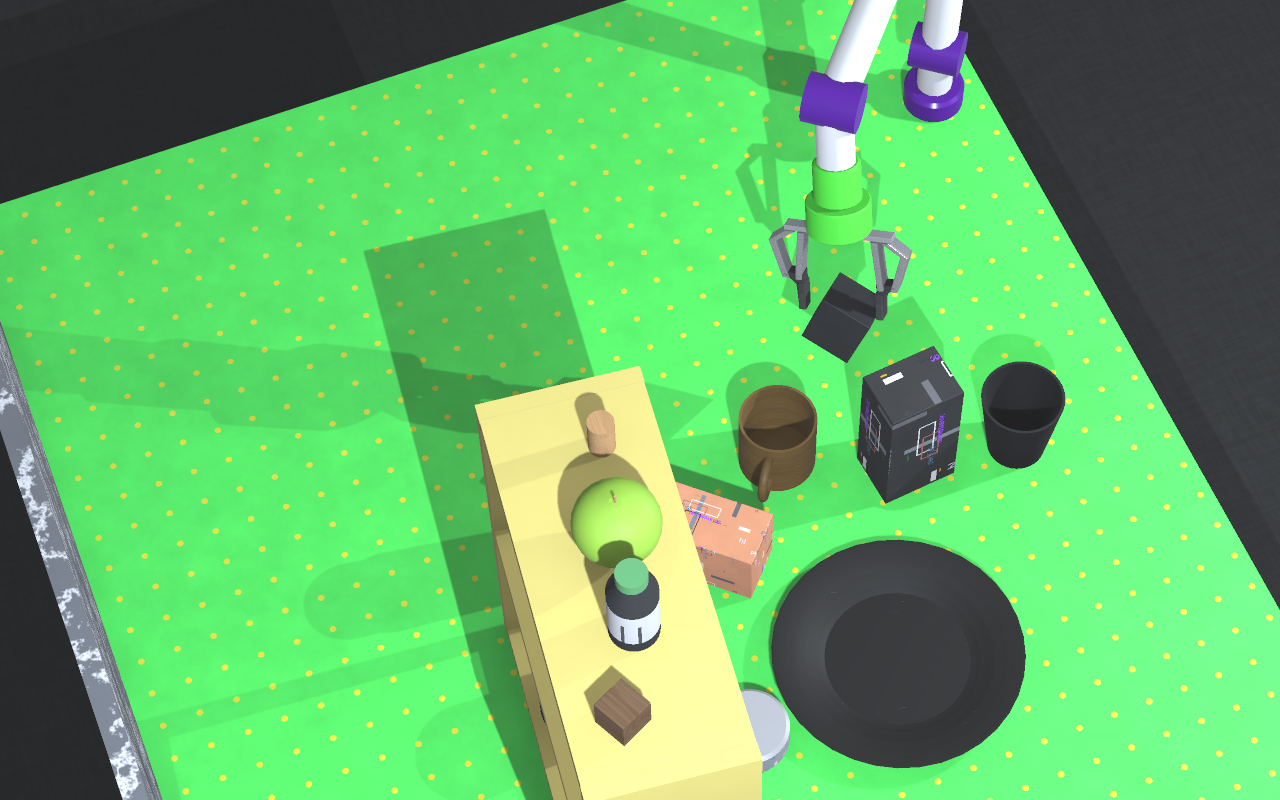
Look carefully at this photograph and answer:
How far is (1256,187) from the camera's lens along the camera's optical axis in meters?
4.337

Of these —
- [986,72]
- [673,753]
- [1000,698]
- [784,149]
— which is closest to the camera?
[673,753]

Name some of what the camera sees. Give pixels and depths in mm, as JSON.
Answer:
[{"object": "cylinder", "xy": [601, 433], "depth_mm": 2836}, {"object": "mug", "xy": [777, 438], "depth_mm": 3401}]

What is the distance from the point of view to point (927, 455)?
3.311m

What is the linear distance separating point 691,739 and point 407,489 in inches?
29.72

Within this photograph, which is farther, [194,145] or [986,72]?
[986,72]

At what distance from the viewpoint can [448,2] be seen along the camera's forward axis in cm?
454.1

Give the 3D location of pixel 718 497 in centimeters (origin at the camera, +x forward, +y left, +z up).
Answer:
(327.8, -8.4, -10.4)

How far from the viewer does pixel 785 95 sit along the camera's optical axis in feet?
11.968

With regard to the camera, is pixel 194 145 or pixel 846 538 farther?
pixel 194 145

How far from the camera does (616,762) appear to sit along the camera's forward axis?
2.712m

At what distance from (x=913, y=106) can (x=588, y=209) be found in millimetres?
402

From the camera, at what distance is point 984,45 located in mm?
4477

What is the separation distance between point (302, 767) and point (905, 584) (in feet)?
2.197

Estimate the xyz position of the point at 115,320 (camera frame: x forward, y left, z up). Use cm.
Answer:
(350.7, 59.8, 9.1)

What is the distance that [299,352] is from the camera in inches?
136.95

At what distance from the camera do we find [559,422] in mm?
2893

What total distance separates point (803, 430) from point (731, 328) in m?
0.163
